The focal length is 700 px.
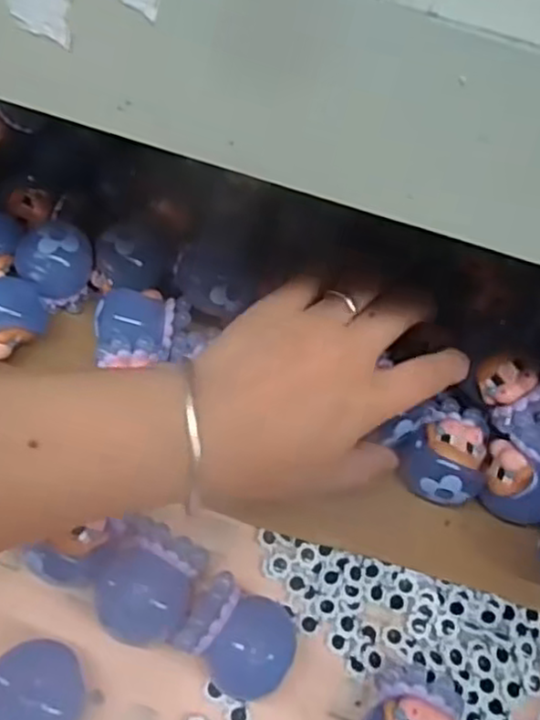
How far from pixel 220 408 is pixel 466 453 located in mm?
146

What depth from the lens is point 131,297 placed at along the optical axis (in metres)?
0.376

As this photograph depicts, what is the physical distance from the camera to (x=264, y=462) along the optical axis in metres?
0.276

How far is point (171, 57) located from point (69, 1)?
2.7 centimetres

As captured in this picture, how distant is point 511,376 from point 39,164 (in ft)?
0.982

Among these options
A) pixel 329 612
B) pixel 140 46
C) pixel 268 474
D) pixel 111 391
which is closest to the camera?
pixel 140 46

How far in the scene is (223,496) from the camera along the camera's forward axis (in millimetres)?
273

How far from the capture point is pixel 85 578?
320mm

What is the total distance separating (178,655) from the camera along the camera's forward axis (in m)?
0.327

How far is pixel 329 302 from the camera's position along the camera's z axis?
1.004 ft

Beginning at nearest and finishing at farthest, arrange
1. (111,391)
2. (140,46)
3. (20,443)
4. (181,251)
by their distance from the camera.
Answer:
(140,46), (20,443), (111,391), (181,251)

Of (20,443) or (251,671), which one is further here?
(251,671)

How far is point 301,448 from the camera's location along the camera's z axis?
28.1 cm

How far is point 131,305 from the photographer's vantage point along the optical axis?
375 millimetres

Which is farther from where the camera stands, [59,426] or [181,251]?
[181,251]

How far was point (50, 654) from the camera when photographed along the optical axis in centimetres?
29.7

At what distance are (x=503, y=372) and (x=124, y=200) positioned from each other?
0.236 metres

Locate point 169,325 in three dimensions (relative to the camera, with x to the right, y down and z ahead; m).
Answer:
(-0.054, -0.019, 0.373)

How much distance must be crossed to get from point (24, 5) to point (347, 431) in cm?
19.2

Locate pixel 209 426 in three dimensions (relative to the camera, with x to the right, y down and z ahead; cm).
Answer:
(-2.3, 2.5, 26.8)

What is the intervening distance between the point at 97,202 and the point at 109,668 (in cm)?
24.8

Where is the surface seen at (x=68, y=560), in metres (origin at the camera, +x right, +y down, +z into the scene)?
(-0.089, 0.088, 0.319)

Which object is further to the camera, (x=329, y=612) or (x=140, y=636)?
(x=329, y=612)
